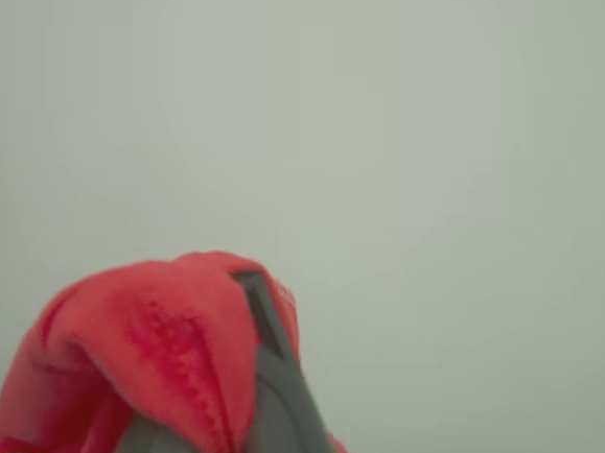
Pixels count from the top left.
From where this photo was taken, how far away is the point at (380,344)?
About 66.3 centimeters.
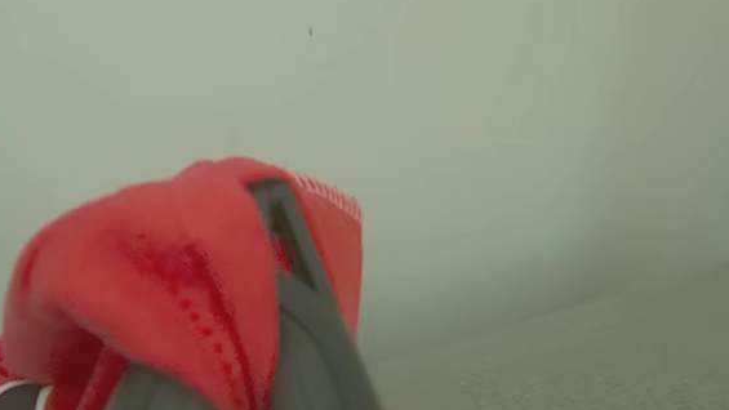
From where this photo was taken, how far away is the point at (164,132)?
About 59.4 centimeters.
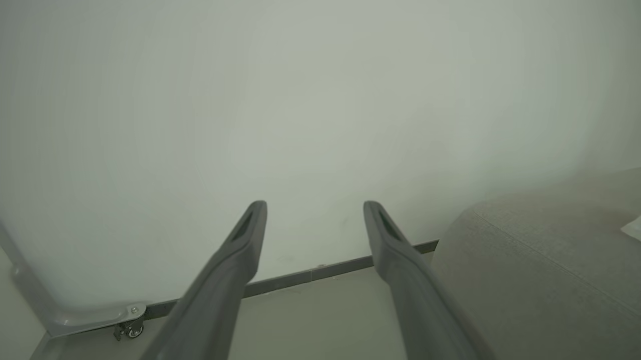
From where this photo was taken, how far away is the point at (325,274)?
About 76.0 centimeters.
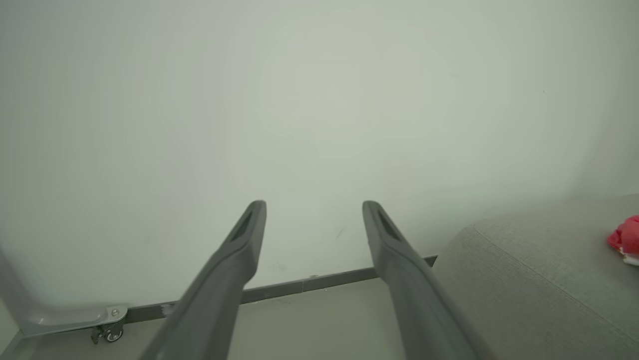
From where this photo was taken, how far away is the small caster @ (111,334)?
About 53.7 centimeters.
